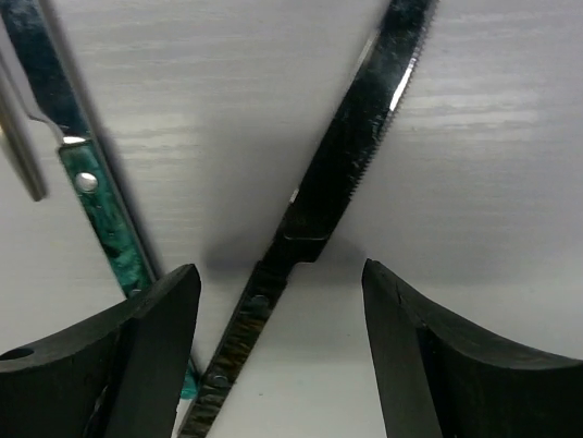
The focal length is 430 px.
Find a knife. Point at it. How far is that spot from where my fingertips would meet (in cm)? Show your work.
Where the fingertips would meet: pixel (280, 274), depth ≈ 14.9 cm
Knife: pixel (352, 138), depth ≈ 12.9 cm
Ahead = object depth - fingertip depth = 12.9 - 14.9 = -2.0 cm
Right of the fingertips ≈ 2.2 cm
Down from the fingertips ≈ -4.3 cm
Distance = √(ahead² + right² + down²) = √((-2.0)² + 2.2² + (-4.3)²) = 5.2 cm
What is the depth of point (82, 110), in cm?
12.7
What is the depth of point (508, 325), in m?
0.169
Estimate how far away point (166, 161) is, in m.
0.138
